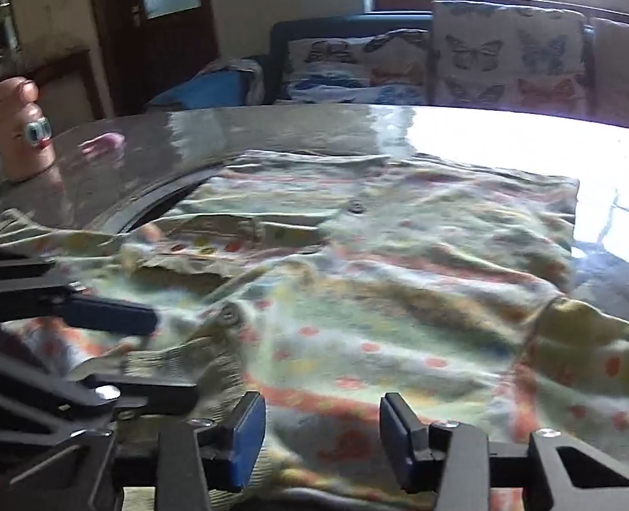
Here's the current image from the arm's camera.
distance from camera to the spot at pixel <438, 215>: 34.3 cm.
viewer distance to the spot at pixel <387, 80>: 176.2 cm.
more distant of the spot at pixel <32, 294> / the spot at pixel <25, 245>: The spot at pixel <25, 245>.
